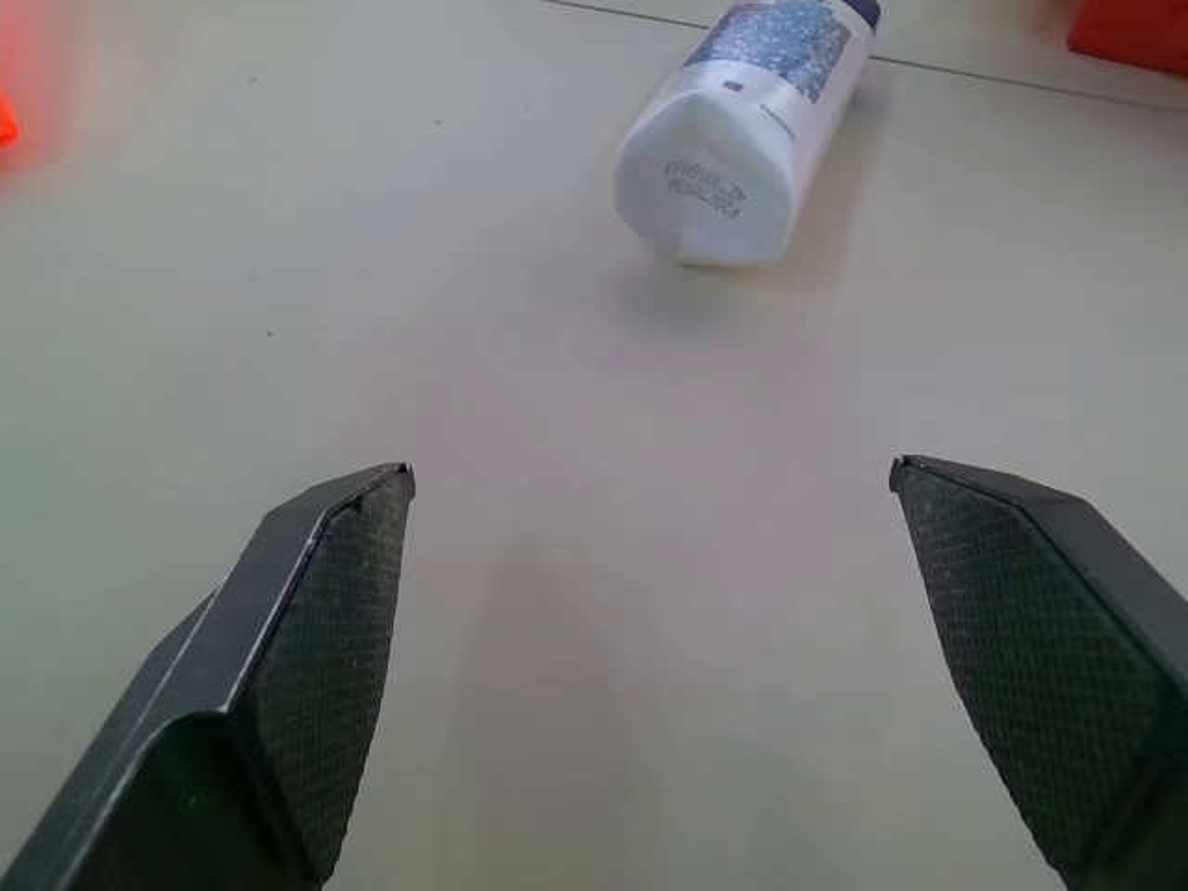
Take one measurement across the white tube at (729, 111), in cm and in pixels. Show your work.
Actual span ≈ 4.3 cm
Edge pixels: (665, 83), (825, 153)
Span in pixels = √((825 − 665)² + (153 − 83)²) = 175 px
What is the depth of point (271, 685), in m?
0.059
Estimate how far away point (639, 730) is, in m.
0.106
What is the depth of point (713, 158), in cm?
16.4
